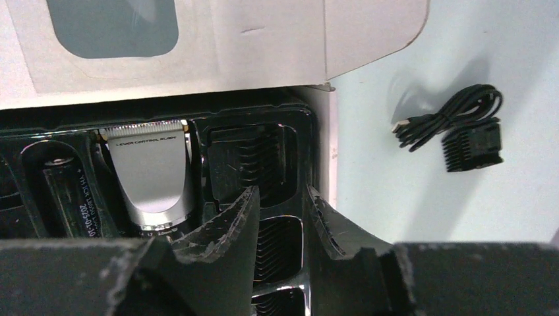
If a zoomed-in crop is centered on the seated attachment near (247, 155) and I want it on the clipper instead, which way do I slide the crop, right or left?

left

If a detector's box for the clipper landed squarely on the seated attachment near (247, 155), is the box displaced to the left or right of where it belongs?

right

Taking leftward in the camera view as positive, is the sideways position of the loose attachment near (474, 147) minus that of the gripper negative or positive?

negative

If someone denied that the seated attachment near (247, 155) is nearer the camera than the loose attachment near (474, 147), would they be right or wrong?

wrong

